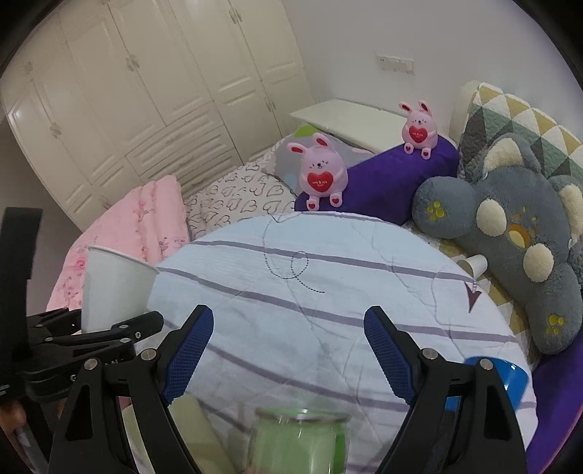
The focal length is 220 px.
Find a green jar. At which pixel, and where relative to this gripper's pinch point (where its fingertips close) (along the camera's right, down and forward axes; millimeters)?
(299, 441), offset (6, 71, -36)

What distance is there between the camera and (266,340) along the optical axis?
20.1 cm

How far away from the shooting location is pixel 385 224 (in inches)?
9.74

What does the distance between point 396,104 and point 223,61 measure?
1220 millimetres

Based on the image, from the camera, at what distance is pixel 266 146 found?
1.76 metres

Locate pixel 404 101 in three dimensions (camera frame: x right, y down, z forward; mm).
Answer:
(602, -768, 856)

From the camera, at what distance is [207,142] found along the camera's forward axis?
5.034ft

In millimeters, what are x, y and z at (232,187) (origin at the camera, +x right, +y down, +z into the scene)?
(-321, -368, 1247)

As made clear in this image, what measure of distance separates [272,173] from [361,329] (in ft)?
3.63

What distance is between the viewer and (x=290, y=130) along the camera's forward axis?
1745 millimetres

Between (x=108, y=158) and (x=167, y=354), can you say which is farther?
(x=108, y=158)

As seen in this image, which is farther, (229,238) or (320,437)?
(229,238)

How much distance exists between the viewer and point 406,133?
0.53 metres

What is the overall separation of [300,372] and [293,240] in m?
0.15

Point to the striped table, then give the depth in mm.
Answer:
(328, 291), 214 mm

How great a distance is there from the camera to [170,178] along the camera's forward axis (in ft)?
3.97

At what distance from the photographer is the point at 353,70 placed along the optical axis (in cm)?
100.6

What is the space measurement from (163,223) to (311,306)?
2.928 ft

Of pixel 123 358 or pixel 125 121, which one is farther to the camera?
pixel 125 121
